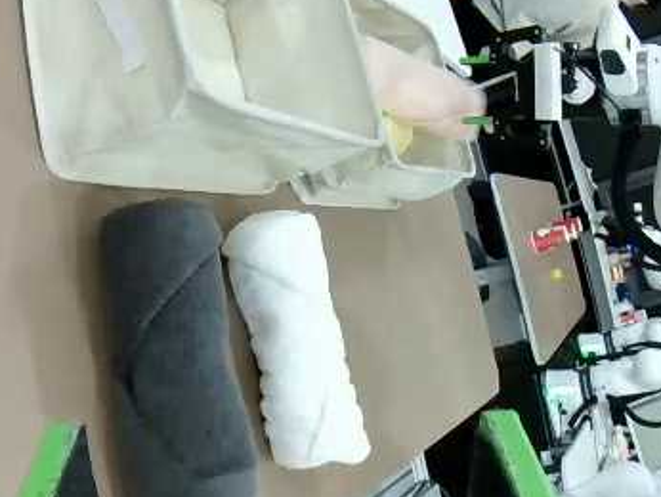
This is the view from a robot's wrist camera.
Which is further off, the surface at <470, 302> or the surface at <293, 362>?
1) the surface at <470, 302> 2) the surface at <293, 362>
1
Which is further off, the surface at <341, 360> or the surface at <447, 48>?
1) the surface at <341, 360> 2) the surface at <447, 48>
2
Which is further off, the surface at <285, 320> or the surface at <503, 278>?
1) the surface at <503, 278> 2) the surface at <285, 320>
1
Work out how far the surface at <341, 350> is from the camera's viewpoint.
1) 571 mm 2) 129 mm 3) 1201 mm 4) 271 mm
1
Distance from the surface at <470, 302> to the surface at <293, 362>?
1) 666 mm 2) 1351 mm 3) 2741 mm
1
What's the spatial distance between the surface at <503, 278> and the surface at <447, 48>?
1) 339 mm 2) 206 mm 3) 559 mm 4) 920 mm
4
